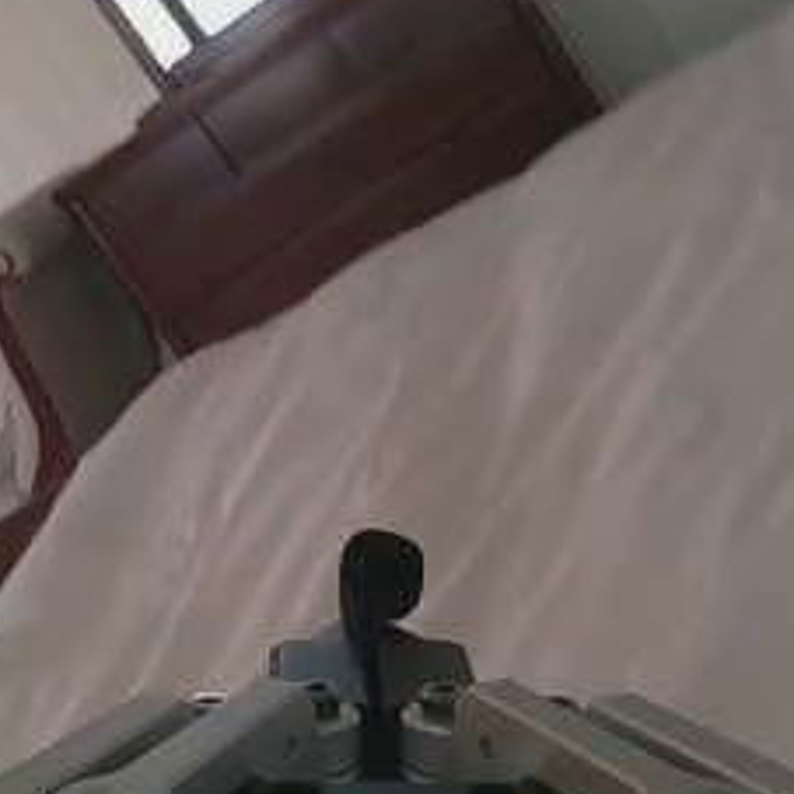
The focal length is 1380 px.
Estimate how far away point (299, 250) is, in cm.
319.2
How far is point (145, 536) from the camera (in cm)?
124.2
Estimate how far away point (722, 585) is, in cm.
57.3
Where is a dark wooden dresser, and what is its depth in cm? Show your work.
Position in the image: (386, 92)
Opposite edges: (111, 253), (533, 5)
Size in the image = sqrt((533 - 111)^2 + (253 - 5)^2) = 489 px
True size: about 112.3 cm
Distance = focal length * true size / size in the image = 1380 * 112.3 / 489 = 316.9 cm
